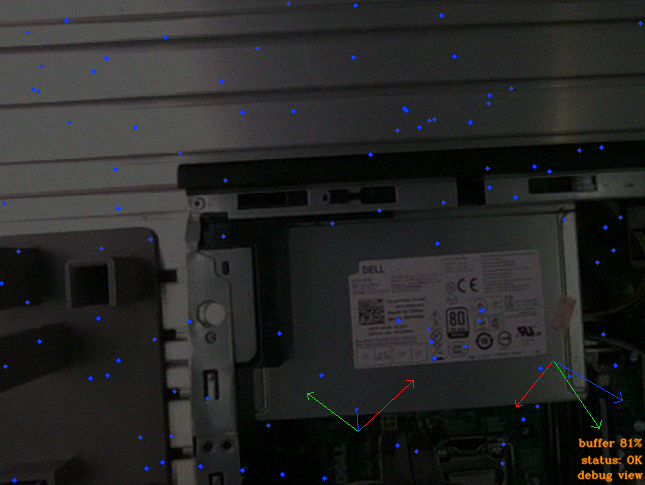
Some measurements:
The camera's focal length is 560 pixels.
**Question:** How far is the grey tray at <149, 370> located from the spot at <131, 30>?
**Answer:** 9.1 in

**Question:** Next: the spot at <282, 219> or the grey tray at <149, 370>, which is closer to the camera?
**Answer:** The spot at <282, 219>

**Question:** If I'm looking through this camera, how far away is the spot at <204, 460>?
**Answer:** 8.4 in

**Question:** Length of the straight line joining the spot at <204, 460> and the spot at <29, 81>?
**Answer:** 12.2 in

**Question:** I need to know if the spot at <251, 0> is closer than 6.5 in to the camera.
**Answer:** No

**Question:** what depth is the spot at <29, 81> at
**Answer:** 15.7 in

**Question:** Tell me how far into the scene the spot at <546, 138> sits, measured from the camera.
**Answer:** 14.7 in

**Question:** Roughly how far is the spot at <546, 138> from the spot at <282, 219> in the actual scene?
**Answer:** 9.3 in

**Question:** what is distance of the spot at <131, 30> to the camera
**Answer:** 15.5 in

